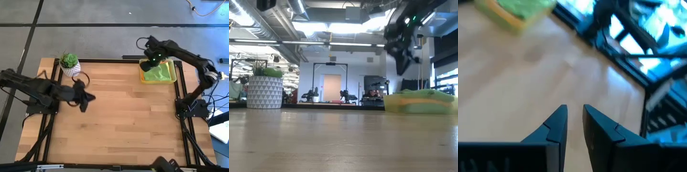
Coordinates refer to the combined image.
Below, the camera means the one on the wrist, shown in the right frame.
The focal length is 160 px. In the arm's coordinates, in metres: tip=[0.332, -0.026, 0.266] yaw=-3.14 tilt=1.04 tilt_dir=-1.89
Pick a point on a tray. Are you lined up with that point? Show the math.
Tray: at (508, 17)
Spot straight below the gripper: (500, 166)
Offset right in the image ~ -0.071 m, ignoring height (the point only appears right of the landing spot because of the viewpoint)
Offset up in the image ~ 0.386 m
Image right, in the arm's axes = (cos(yaw), sin(yaw)) = (cos(-3.14), sin(-3.14)) = (-1.000, -0.002)
Image up, in the arm's axes = (-sin(yaw), cos(yaw)) = (0.002, -1.000)
Move = offset right * image right + offset up * image up = -0.071 * (-1.000, -0.002) + 0.386 * (0.002, -1.000) = (0.072, -0.386) m
New position = tip + move = (0.332, -0.026) + (0.072, -0.386) = (0.404, -0.412) m
Distance to move = sqrt(0.072**2 + (-0.386)**2) = 0.393 m
Lined up (within 0.02 m)? 0.393 >= 0.02, so no
